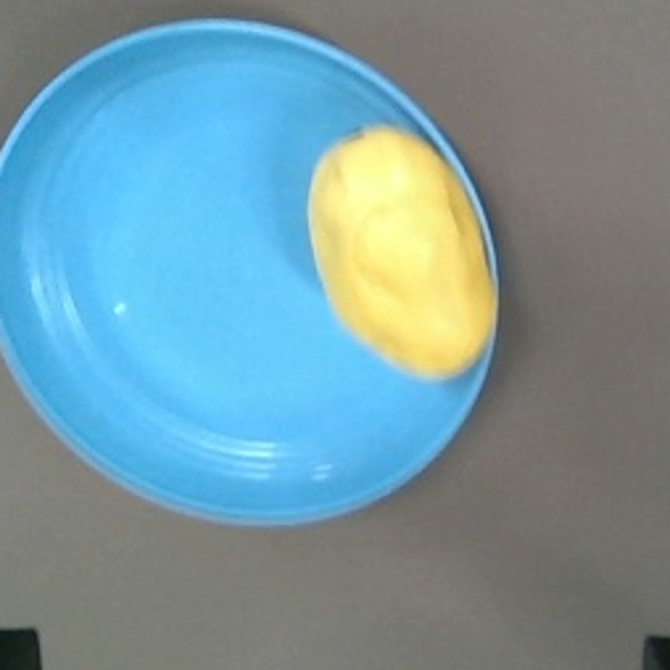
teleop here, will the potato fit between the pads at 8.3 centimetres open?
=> yes
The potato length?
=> 8.6 centimetres
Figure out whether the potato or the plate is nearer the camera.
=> the potato
